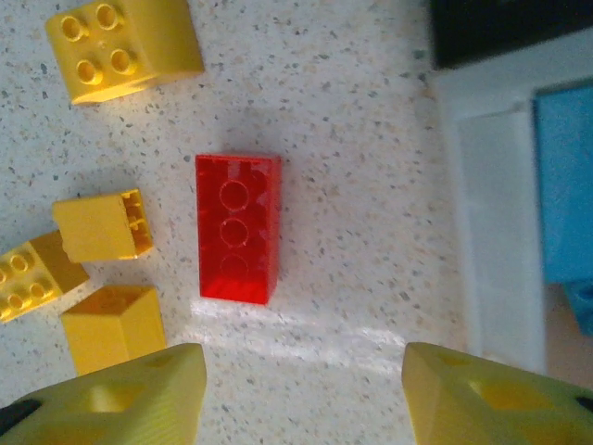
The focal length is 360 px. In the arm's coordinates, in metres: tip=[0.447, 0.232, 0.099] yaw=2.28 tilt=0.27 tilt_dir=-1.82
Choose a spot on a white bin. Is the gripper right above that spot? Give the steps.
White bin: pixel (491, 213)
Going straight down, the gripper lands at: (329, 257)
Offset right in the picture ≈ 0.055 m
Offset up in the picture ≈ 0.032 m
Picture right, in the arm's axes = (cos(yaw), sin(yaw)) = (cos(2.28), sin(2.28)) = (-0.651, 0.759)
Picture up, in the arm's axes = (-sin(yaw), cos(yaw)) = (-0.759, -0.651)
Move = offset right * picture right + offset up * picture up = 0.055 * (-0.651, 0.759) + 0.032 * (-0.759, -0.651) = (-0.060, 0.021) m
Goal = tip + move = (0.447, 0.232) + (-0.060, 0.021) = (0.387, 0.253) m
Length of the move = sqrt((-0.060)^2 + 0.021^2) = 0.064 m
Lined up (within 0.02 m)? 0.064 >= 0.02, so no
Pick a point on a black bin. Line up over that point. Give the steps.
Black bin: pixel (510, 28)
Going straight down, the gripper lands at: (329, 257)
Offset right in the picture ≈ 0.052 m
Offset up in the picture ≈ 0.084 m
Picture right, in the arm's axes = (cos(yaw), sin(yaw)) = (cos(2.28), sin(2.28)) = (-0.651, 0.759)
Picture up, in the arm's axes = (-sin(yaw), cos(yaw)) = (-0.759, -0.651)
Move = offset right * picture right + offset up * picture up = 0.052 * (-0.651, 0.759) + 0.084 * (-0.759, -0.651) = (-0.098, -0.015) m
Goal = tip + move = (0.447, 0.232) + (-0.098, -0.015) = (0.349, 0.217) m
Length of the move = sqrt((-0.098)^2 + (-0.015)^2) = 0.099 m
Lined up to begin with (within 0.02 m)? 0.099 >= 0.02, so no
